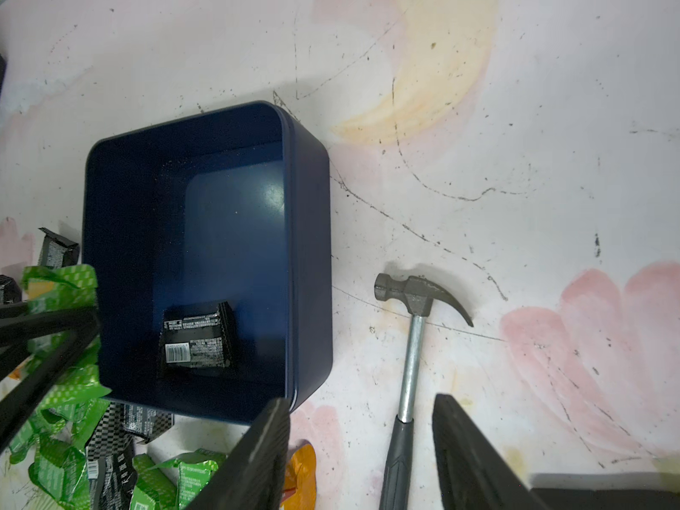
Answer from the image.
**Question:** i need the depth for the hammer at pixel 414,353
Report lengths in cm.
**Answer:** About 18.6 centimetres from the camera.

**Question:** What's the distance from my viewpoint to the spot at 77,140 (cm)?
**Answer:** Its depth is about 34.5 centimetres.

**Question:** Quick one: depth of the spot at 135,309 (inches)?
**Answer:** About 10.9 inches from the camera.

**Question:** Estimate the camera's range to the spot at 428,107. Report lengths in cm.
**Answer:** I'd say 19.8 centimetres.

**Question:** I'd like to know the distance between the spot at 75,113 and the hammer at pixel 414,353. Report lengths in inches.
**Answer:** Around 17.5 inches, point to point.

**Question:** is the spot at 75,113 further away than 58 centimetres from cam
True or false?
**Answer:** false

